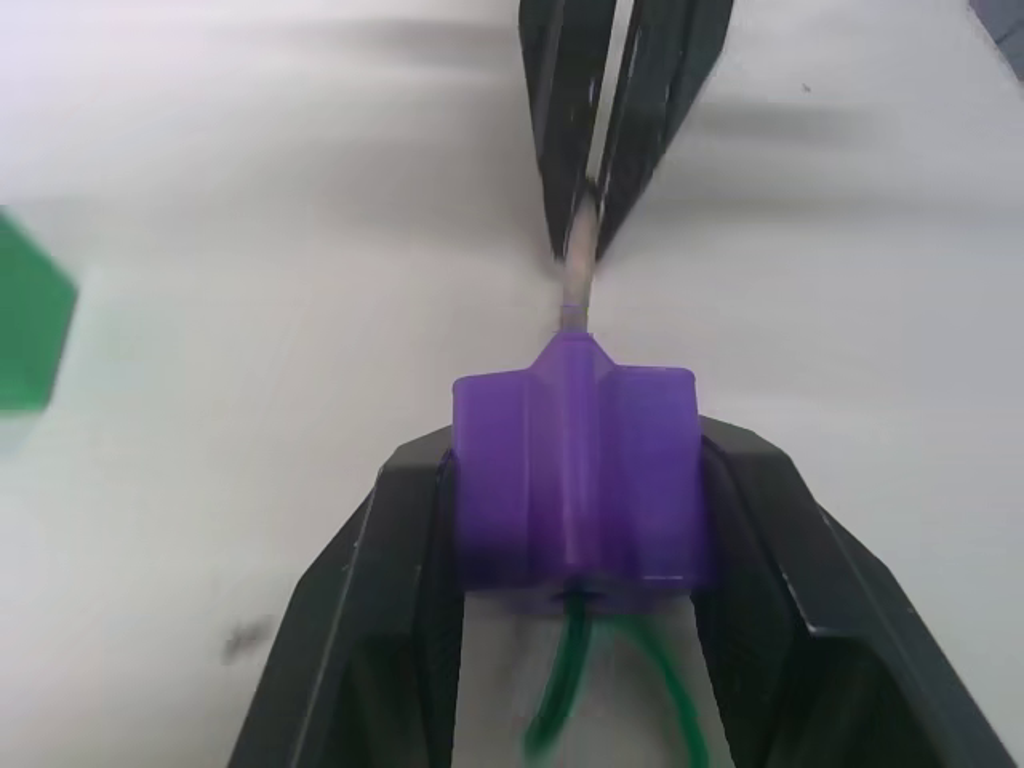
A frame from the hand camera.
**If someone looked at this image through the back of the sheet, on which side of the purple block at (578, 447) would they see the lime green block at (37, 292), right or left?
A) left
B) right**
B

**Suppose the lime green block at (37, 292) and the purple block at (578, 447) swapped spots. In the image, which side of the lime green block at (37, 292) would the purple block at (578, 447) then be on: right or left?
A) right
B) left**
B

